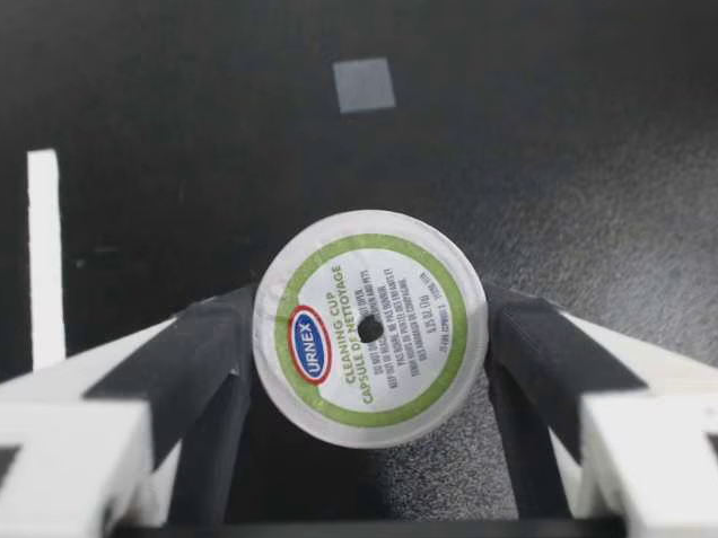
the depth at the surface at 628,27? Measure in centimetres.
I'd estimate 23.8cm.
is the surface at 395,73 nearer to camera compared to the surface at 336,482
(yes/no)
no
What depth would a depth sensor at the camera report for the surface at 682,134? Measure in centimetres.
22.9cm, roughly.
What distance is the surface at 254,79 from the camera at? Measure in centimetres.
23.0cm or so.
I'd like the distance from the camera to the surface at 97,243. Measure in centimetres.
That's 21.5cm.
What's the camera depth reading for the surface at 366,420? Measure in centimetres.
Estimated at 11.6cm.
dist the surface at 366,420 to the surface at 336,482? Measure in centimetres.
Roughly 9.0cm in a straight line.
